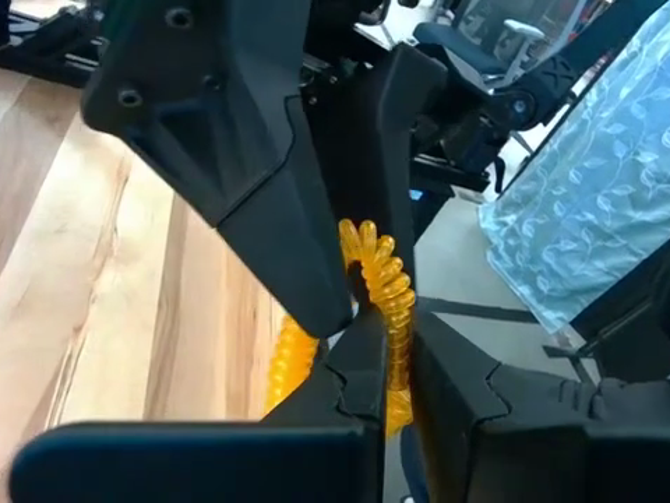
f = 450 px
Now determine: the point at <464, 467> or the point at <436, 331>, which is farther from the camera? The point at <436, 331>.
Now determine: the point at <232, 37> or the point at <529, 284>, which is farther from the camera? The point at <529, 284>.
Now determine: the point at <600, 296> or the orange coil at <381, 302>, which is farther from the camera? The point at <600, 296>.
From the camera, how far is the point at <641, 312>? 1682mm.
The point at <598, 91> is less than 4400mm from camera, true? Yes.
